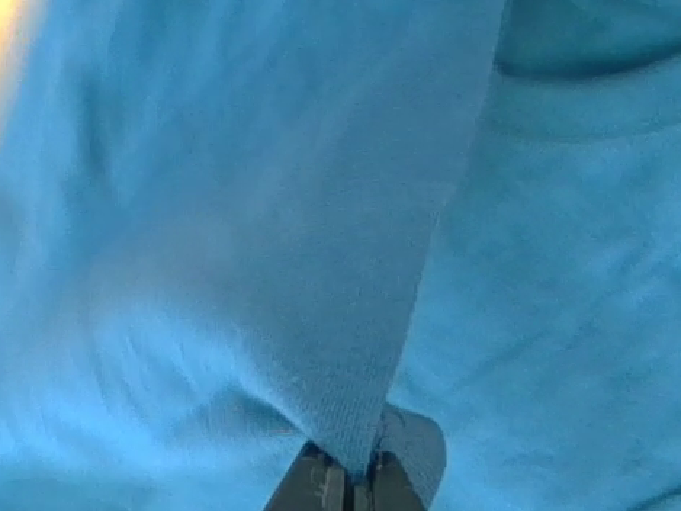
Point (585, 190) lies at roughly 0.294 meters from the camera.
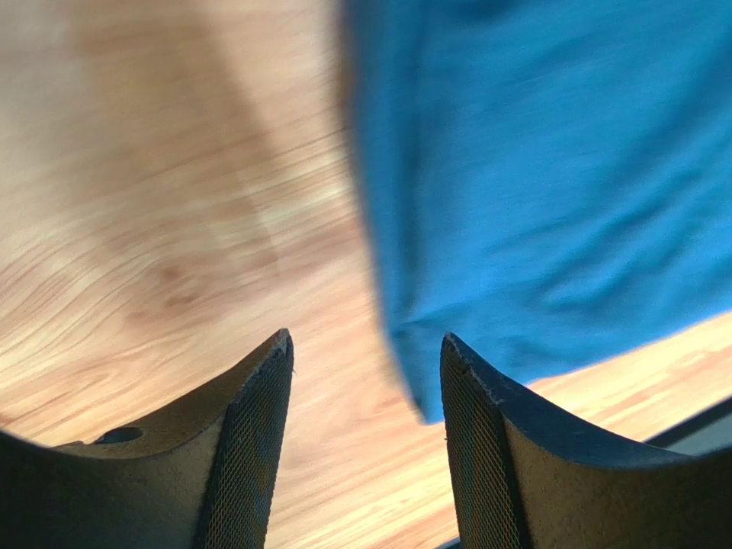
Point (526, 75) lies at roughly 0.148 meters from the camera.
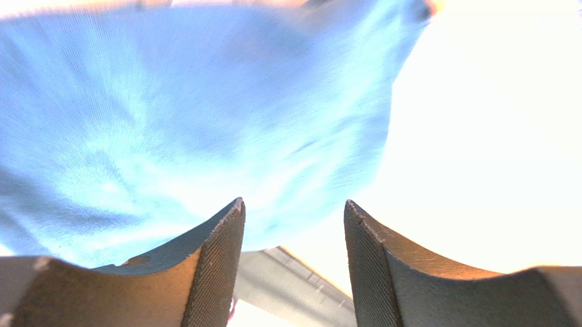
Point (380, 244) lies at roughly 0.088 meters from the camera.
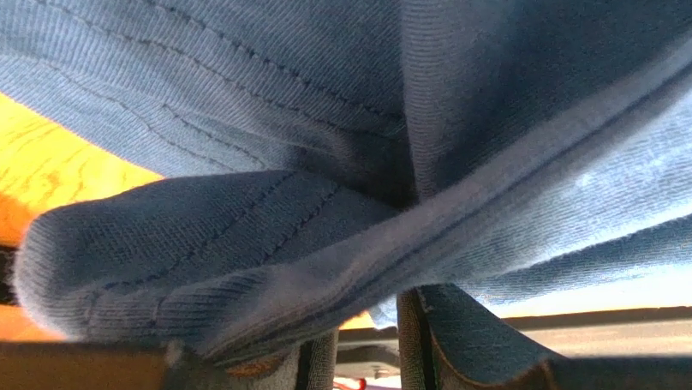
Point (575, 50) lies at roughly 0.086 meters from the camera.
